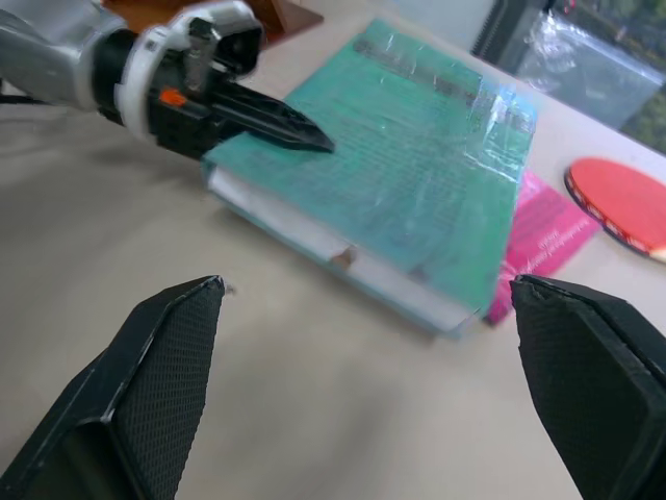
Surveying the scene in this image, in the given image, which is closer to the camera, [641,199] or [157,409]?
[157,409]

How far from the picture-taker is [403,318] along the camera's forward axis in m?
0.24

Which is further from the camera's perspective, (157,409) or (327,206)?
(327,206)

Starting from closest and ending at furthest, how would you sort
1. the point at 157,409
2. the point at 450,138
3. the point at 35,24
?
1. the point at 157,409
2. the point at 35,24
3. the point at 450,138

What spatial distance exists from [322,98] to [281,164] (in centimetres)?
7.9

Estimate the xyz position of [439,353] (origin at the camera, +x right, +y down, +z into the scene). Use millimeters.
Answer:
(62, 58, 225)

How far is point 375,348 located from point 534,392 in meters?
0.13

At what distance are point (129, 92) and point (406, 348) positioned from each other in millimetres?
200

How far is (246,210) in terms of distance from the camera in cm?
22.9

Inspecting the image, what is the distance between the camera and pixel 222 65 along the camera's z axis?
0.24 metres

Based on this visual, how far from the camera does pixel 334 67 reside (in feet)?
1.02

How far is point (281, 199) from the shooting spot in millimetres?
216

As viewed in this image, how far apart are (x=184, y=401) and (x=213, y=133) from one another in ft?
0.59

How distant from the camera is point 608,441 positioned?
0.210ft

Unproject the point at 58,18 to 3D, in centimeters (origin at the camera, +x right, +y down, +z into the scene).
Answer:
(-13.7, -11.8, 20.8)

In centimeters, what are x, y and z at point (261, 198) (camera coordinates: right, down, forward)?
(-3.5, -2.7, 22.1)

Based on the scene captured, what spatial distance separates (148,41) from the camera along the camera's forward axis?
0.689 ft

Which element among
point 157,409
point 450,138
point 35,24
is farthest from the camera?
point 450,138

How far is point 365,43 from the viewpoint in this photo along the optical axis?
345mm

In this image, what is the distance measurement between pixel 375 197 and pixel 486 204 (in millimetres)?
74

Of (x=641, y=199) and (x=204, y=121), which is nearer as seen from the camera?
(x=204, y=121)

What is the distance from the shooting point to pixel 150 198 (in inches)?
9.92

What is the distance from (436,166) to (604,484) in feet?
0.72
